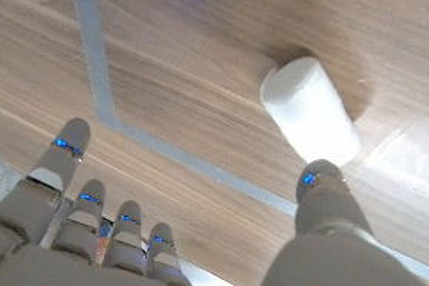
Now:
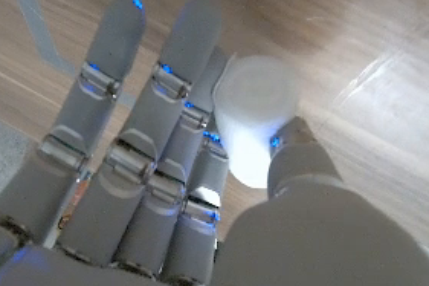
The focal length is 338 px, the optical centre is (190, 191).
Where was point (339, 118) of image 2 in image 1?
[383, 162]
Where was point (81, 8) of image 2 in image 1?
[149, 77]
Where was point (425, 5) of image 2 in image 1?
out of view
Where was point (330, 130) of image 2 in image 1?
[373, 174]
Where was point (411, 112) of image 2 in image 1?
out of view
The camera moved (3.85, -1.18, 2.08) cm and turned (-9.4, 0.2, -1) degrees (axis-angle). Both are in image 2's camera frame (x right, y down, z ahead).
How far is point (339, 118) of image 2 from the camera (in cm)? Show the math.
Match in image 1: (383, 162)
Lens distortion: small, but non-square pixels can throw off triangulation
Depth ≈ 18.6 cm
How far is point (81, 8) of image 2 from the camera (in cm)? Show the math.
Match in image 1: (149, 77)
Lens distortion: small, but non-square pixels can throw off triangulation
Depth ≈ 20.8 cm
